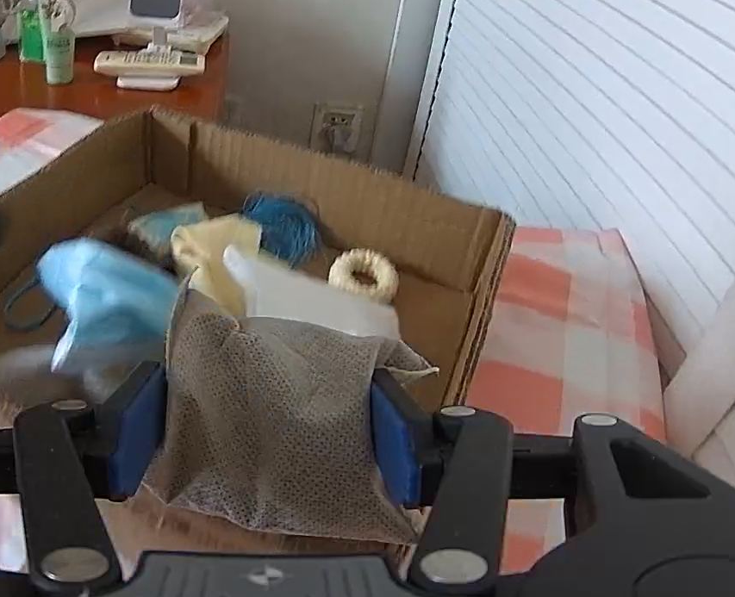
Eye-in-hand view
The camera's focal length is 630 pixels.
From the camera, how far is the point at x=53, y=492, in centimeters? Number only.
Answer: 6.7
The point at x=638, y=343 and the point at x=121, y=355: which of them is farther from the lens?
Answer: point at x=638, y=343
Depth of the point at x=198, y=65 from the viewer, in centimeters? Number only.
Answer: 72.7
